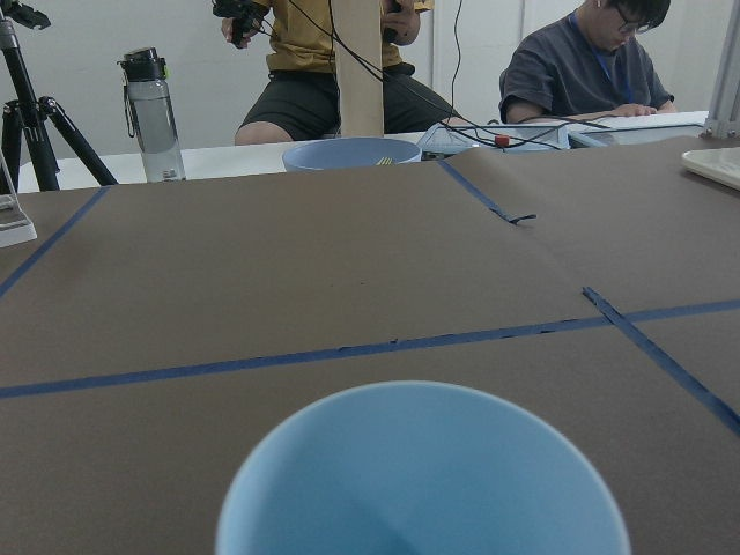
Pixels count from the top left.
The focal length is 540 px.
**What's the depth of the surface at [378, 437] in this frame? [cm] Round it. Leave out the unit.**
16

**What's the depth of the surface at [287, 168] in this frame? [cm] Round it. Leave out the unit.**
73

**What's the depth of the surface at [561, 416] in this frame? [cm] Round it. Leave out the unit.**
25

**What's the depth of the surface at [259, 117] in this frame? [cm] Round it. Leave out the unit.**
139

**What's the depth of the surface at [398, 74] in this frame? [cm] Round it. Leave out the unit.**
160

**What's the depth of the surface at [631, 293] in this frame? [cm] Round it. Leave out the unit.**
35

